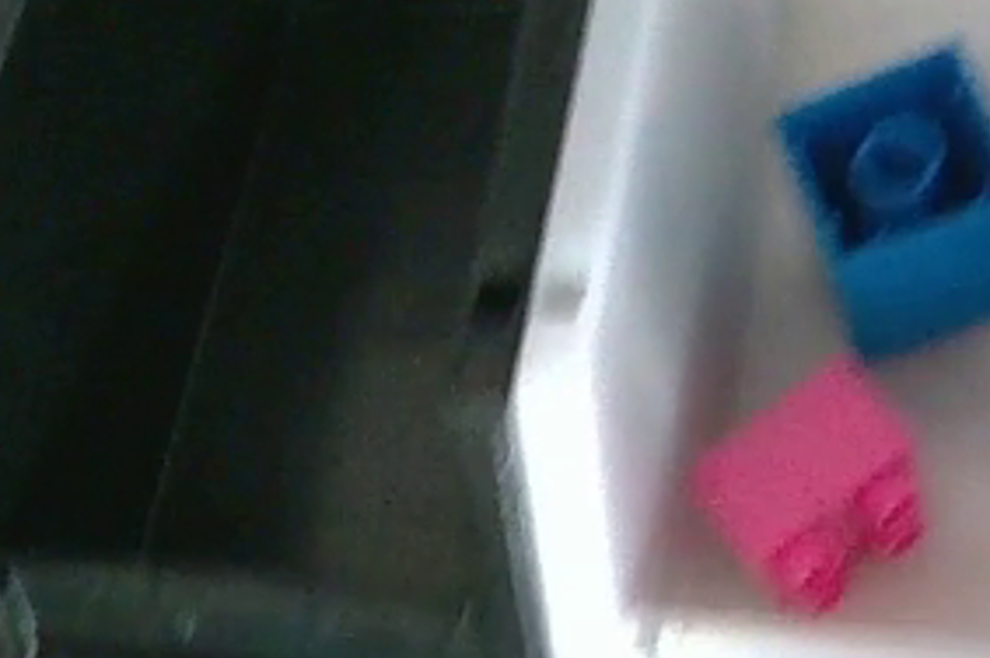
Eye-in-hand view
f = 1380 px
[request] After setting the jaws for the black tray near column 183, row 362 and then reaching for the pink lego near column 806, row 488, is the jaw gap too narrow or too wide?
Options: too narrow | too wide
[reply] too wide
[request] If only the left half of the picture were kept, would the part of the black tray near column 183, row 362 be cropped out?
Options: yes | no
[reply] no
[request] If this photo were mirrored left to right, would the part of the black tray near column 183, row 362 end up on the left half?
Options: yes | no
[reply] no
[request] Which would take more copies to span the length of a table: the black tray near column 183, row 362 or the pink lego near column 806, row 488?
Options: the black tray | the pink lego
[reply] the pink lego
